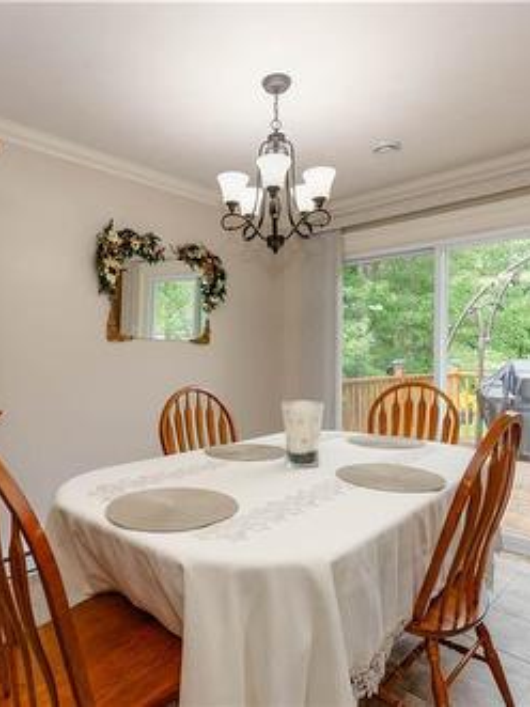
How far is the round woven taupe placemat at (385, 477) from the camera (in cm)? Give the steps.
Edge pixels: (336, 472), (446, 483)
Real span ≈ 34.5 cm
Span in the image = sqrt((446 - 336)^2 + (483 - 472)^2) = 111 px
Focal length ≈ 490 px
Depth = focal length * real span / span in the image = 490 * 34.5 / 111 = 152.3 cm
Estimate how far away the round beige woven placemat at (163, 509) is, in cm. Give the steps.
Edge pixels: (105, 512), (239, 506)
Real span ≈ 33.9 cm
Span in the image = sqrt((239 - 105)^2 + (512 - 506)^2) = 134 px
Depth = focal length * real span / span in the image = 490 * 33.9 / 134 = 124.0 cm
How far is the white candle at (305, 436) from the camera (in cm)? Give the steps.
Edge pixels: (302, 399), (302, 466)
Real span ≈ 23.3 cm
Span in the image = 466 - 399 = 67 px
Depth = focal length * real span / span in the image = 490 * 23.3 / 67 = 170.4 cm
